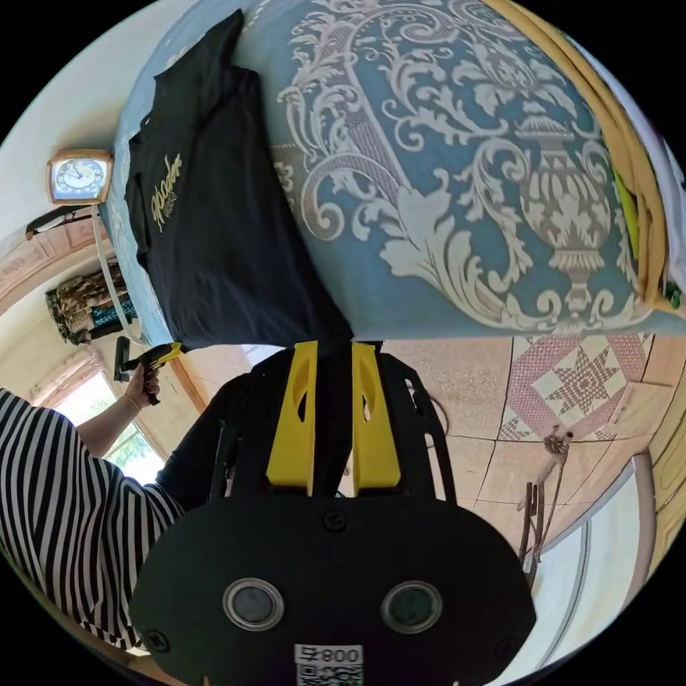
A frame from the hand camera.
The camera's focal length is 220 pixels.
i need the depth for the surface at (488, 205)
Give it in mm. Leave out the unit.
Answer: 115
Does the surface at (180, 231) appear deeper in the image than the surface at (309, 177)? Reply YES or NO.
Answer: YES
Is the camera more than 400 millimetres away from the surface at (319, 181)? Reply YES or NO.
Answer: NO
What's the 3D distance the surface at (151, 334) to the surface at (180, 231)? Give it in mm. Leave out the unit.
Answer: 835
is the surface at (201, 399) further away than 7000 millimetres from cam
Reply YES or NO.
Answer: NO
